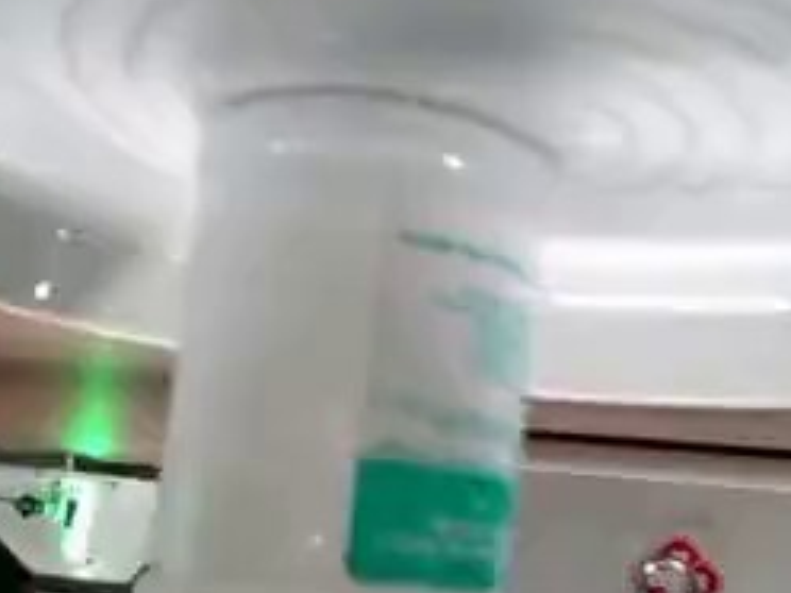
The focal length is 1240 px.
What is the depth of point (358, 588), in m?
0.14
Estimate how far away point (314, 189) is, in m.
0.14
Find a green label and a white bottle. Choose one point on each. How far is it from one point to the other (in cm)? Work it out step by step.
Green label: pixel (428, 521), depth ≈ 14.3 cm
White bottle: pixel (323, 591), depth ≈ 13.9 cm
Difference in the image plane ≈ 1.4 cm
Depth difference = 14.3 - 13.9 = 0.4 cm
Distance = √(difference in the image plane² + depth difference²) = √(1.4² + 0.4²) = 1.5 cm
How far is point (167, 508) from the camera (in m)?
0.15
